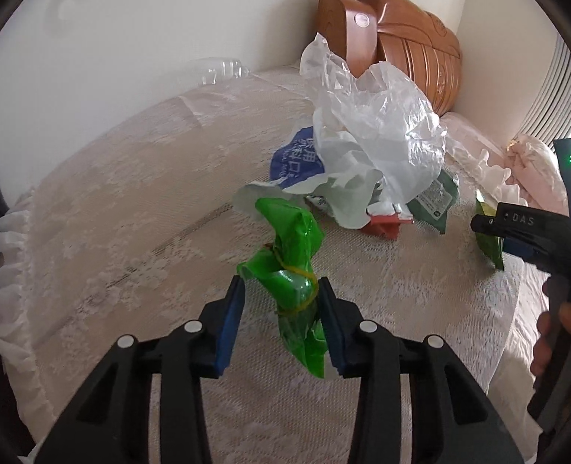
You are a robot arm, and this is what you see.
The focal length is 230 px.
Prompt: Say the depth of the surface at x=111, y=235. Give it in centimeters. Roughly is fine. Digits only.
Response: 17

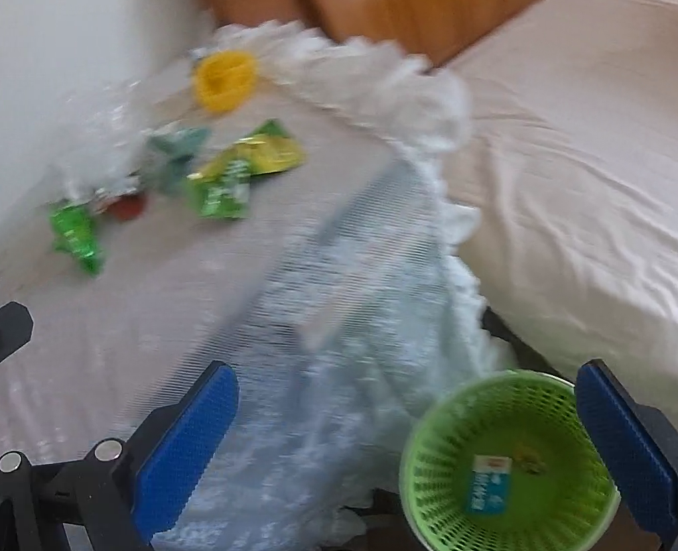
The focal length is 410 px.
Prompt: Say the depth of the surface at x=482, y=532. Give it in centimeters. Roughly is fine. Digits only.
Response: 54

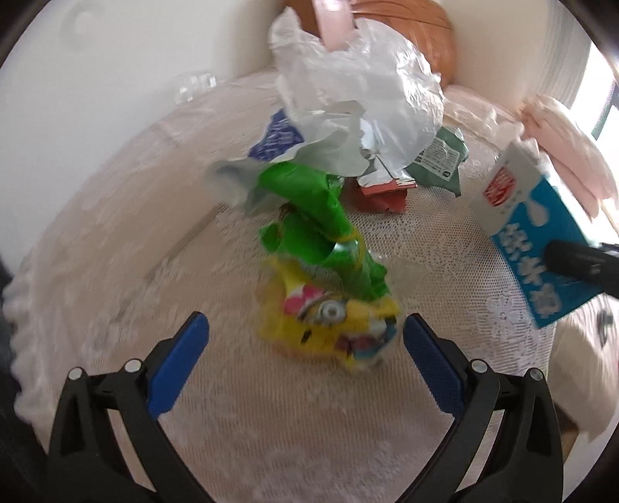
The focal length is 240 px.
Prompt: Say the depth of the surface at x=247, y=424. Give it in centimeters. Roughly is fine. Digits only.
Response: 10

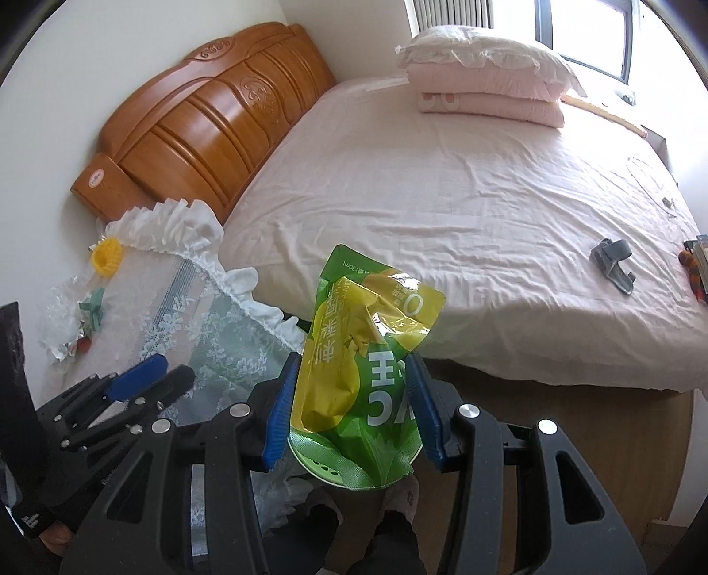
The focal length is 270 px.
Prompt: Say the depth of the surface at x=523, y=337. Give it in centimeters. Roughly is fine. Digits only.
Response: 49

